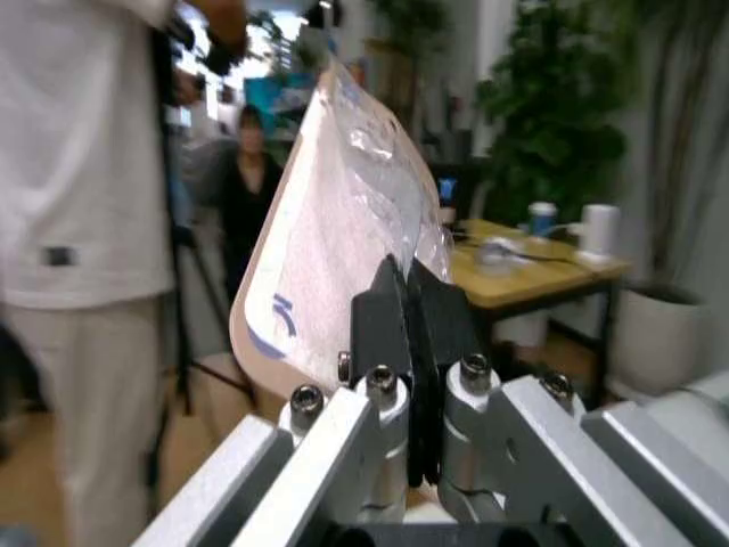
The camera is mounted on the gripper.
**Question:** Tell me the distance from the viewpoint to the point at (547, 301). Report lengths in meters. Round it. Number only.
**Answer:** 1.2

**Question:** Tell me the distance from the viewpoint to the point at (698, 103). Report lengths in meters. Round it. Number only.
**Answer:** 1.8

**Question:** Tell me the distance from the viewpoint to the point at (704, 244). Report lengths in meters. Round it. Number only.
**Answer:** 2.0

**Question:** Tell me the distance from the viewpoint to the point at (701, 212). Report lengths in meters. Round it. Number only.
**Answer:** 1.9

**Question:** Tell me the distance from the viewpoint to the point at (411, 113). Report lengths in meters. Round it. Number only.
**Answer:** 3.5

